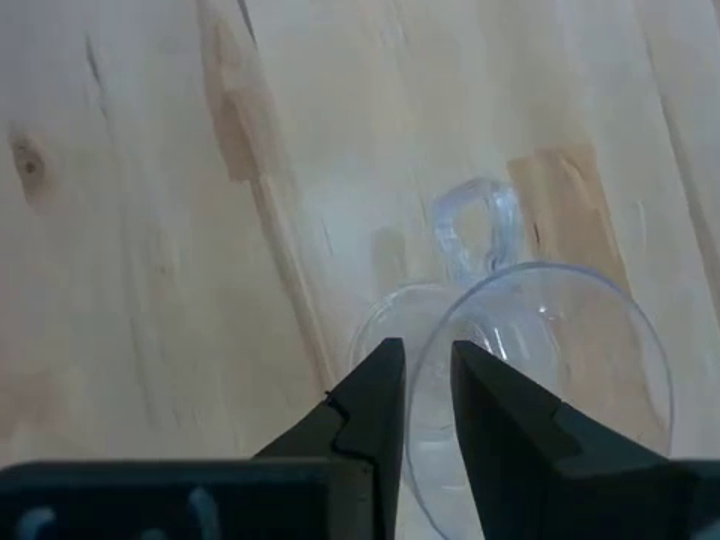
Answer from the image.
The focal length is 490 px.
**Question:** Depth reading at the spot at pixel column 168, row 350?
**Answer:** 17.7cm

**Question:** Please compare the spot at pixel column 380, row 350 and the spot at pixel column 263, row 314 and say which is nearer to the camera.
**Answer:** the spot at pixel column 380, row 350

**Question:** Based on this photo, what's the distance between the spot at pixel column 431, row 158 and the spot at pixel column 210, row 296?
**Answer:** 10.3cm

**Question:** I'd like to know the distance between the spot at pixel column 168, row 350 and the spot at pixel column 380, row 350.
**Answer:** 10.8cm

